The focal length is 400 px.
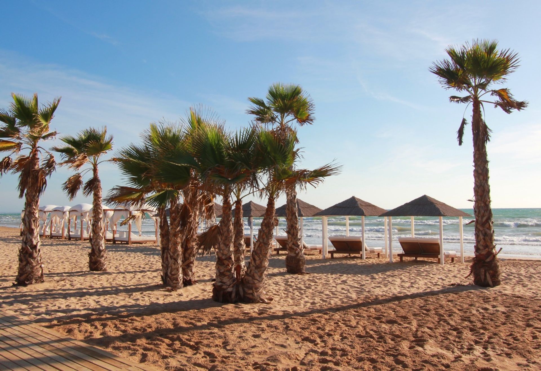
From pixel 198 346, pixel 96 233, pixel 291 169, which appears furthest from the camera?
pixel 96 233

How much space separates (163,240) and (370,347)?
5.26 meters

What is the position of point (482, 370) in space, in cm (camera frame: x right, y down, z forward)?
(230, 200, 434)

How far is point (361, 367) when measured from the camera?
4.42 metres

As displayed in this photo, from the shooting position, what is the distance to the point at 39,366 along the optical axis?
419 centimetres

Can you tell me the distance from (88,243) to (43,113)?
1604 centimetres

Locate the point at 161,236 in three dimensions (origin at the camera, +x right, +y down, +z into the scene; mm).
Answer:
(-2427, 1131, 8875)

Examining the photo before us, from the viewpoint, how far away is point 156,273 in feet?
38.5

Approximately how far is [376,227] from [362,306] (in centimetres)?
3998

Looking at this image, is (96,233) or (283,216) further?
(283,216)

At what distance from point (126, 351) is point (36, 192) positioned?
18.5ft

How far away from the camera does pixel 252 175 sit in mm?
7055

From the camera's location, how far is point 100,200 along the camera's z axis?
36.8 feet

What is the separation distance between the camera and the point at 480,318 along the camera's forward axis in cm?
649

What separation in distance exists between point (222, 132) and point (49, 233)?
28882mm

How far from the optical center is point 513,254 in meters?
22.1

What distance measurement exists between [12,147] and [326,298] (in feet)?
25.1

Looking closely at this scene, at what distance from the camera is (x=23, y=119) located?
8805 millimetres

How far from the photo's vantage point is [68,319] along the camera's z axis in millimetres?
6355

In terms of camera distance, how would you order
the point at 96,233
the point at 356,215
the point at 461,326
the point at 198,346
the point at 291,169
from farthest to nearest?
the point at 356,215
the point at 96,233
the point at 291,169
the point at 461,326
the point at 198,346

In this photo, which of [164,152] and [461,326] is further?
[164,152]

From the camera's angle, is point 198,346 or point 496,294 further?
point 496,294

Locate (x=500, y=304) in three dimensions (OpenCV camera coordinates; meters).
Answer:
(4.29, 2.23, 7.46)
